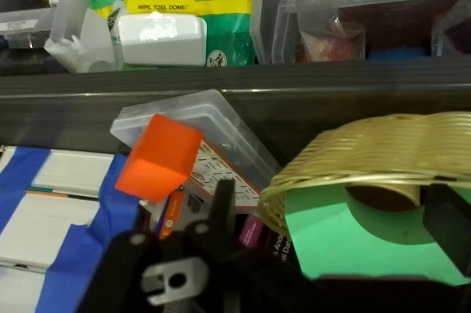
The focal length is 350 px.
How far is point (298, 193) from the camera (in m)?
0.21
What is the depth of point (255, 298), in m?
0.09
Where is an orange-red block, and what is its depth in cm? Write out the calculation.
Position in the image: (158, 167)
Edges: (133, 149), (189, 174)
Size in the image = sqrt((189 - 133)^2 + (174 - 149)^2) = 61 px
Physical size ≈ 3.9 cm
Distance = focal length * physical size / size in the image = 350 * 3.9 / 61 = 22.4 cm
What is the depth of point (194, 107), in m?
0.24
